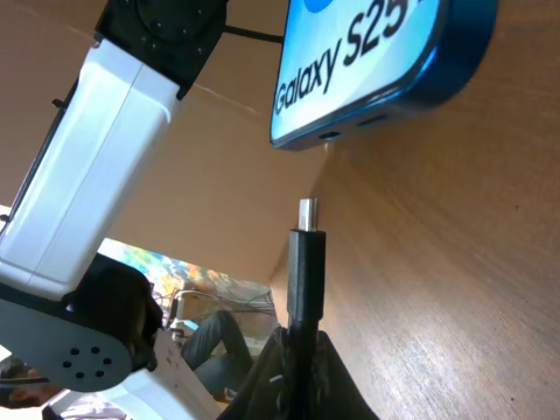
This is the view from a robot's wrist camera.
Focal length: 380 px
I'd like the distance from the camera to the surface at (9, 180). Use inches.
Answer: The surface at (9, 180) sits about 29.9 in away.
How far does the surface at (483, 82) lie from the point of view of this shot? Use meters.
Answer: Roughly 0.460 m from the viewpoint.
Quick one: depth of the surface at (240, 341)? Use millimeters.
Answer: About 1675 mm.
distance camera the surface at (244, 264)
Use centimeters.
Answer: Roughly 95.6 cm.
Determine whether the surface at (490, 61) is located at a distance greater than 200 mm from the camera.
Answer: Yes.
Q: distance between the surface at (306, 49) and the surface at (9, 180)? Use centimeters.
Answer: roughly 85.3 cm
